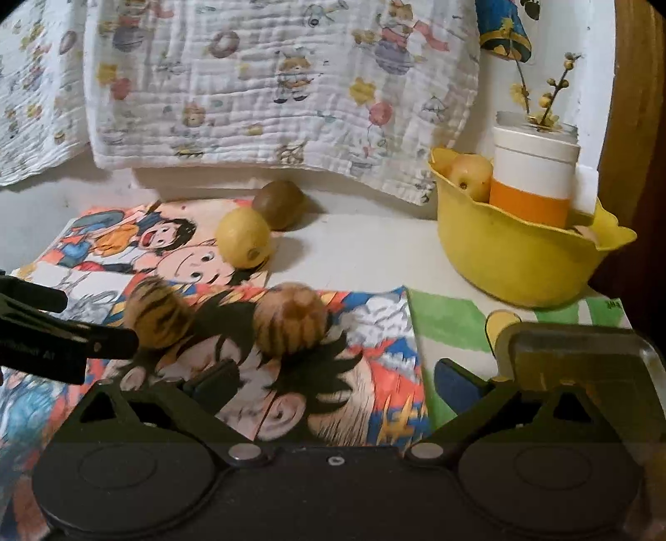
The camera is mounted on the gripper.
> I'd like to know the distance between the plain yellow lemon at pixel 244,237 and the bowl at pixel 512,266. Roughly is fine. Use a full sentence.
The distance separating the plain yellow lemon at pixel 244,237 and the bowl at pixel 512,266 is roughly 225 mm.
> Pick the farther one: the tray at pixel 583,358 or the dull brown kiwi at pixel 279,204. Use a full sentence.
Measured from the camera, the farther of the tray at pixel 583,358 and the dull brown kiwi at pixel 279,204 is the dull brown kiwi.
> How much distance separates the camera from the plain yellow lemon at pixel 244,237? Roughly is fine. Use a full sentence.
The plain yellow lemon at pixel 244,237 appears at a camera distance of 262 mm.
> How far is the bowl at pixel 512,266 beyond point 168,483 as seen from the camera? Roughly is fine. Use a full sentence.
The depth offset of the bowl at pixel 512,266 relative to point 168,483 is 173 mm.
> Based on this photo, what's the distance between the tray at pixel 583,358 and the hanging cloth at pixel 271,83? Roughly is fine. Use a full sentence.
In the real scene, the tray at pixel 583,358 and the hanging cloth at pixel 271,83 are separated by 403 mm, point to point.
> Range to the pale yellow apple at pixel 470,177? Roughly is fine. Use a full sentence.
The pale yellow apple at pixel 470,177 appears at a camera distance of 261 mm.
